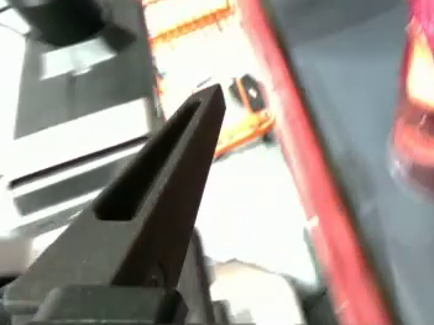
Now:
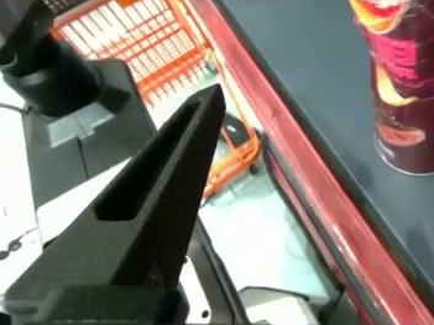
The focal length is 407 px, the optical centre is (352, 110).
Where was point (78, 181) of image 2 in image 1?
[63, 118]
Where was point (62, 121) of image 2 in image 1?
[58, 52]
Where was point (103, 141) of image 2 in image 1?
[98, 81]
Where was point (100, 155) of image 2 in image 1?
[92, 95]
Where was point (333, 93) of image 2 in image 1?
[355, 73]
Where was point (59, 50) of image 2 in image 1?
out of view
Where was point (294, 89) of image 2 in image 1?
[310, 61]
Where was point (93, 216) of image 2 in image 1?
on the gripper
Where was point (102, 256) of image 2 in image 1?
on the gripper
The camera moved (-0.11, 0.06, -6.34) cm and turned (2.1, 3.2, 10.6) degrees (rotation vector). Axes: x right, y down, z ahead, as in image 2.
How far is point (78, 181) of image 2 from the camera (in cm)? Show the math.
Match in image 1: (63, 118)
Lens distortion: small
Corrected for the turn = (63, 118) rotated by (-2.1, -3.2, -10.6) degrees = (34, 191)
Shift in x = 34 - 78 = -44 px
Pixels from centre = 34 - 352 = -318 px
Depth = (focal length * move right - pixels from centre * move ahead) / shift = (407 * (-0.11) - (-318) * (-6.34)) / (-44) = (-44.77 - 2016.12) / (-44) = -2060.89 / (-44) = 46.8 cm
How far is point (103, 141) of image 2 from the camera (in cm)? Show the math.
Match in image 1: (98, 81)
Lens distortion: small
Corrected for the turn = (98, 81) rotated by (-2.1, -3.2, -10.6) degrees = (66, 146)
Shift in x = 66 - 103 = -37 px
Pixels from centre = 66 - 352 = -286 px
Depth = (focal length * move right - pixels from centre * move ahead) / shift = (407 * (-0.11) - (-286) * (-6.34)) / (-37) = (-44.77 - 1813.24) / (-37) = -1858.01 / (-37) = 50.2 cm
